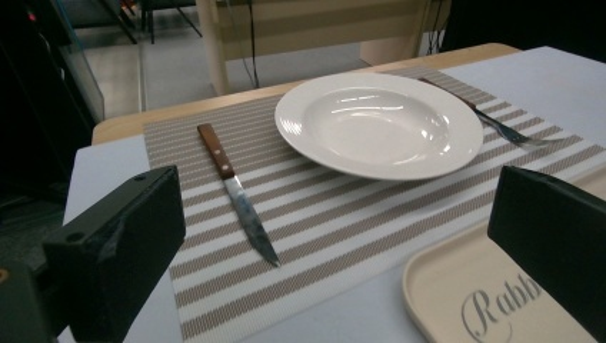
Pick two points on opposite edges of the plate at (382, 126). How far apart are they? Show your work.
Real size ≈ 20.5 cm
Opposite edges: (275, 113), (482, 139)
Size in pixels = √((482 - 275)² + (139 - 113)²) = 209 px
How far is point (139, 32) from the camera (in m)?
3.02
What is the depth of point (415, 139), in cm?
34.7
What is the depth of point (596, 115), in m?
0.40
